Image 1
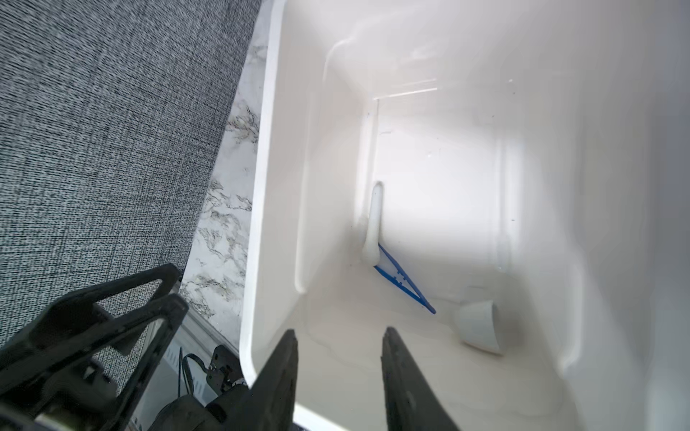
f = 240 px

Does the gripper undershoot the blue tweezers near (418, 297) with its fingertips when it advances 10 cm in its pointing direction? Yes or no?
Yes.
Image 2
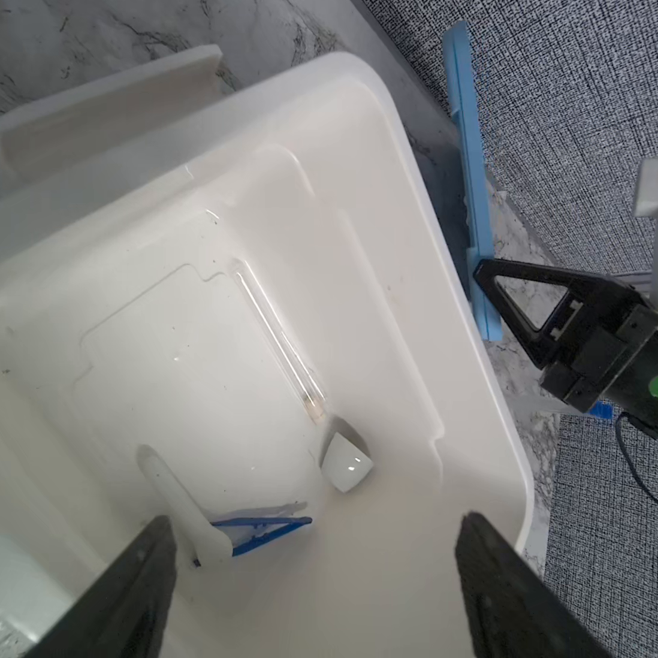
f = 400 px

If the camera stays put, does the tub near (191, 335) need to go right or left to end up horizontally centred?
right
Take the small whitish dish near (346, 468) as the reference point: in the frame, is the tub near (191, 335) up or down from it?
up
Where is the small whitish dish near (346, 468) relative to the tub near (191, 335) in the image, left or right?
right
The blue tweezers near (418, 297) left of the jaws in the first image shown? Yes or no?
No.
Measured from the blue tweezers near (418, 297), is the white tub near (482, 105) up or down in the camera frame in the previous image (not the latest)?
up
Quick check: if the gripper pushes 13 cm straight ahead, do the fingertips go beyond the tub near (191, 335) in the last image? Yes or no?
No.
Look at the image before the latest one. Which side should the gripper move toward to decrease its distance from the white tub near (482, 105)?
right
